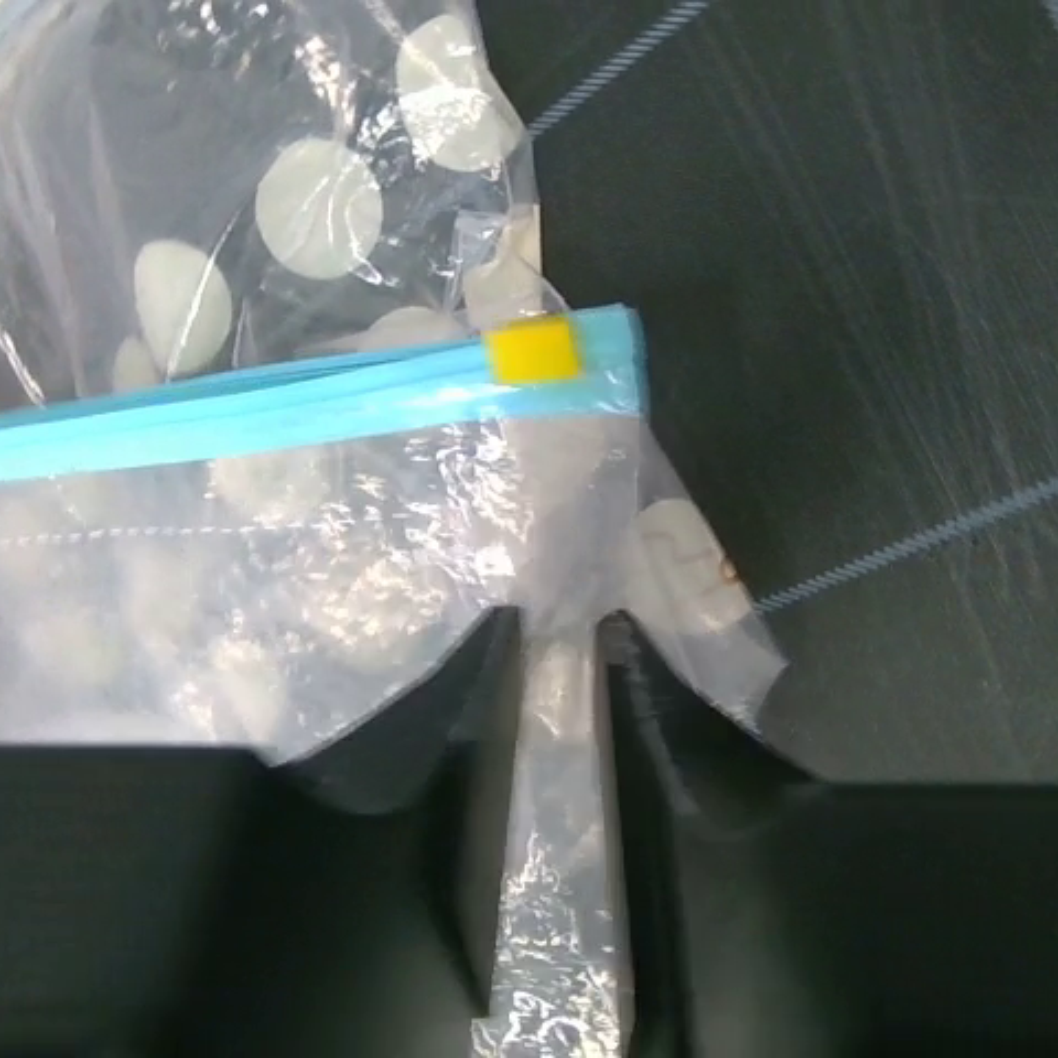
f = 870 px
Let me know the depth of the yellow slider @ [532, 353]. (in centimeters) 12 centimeters, roughly.
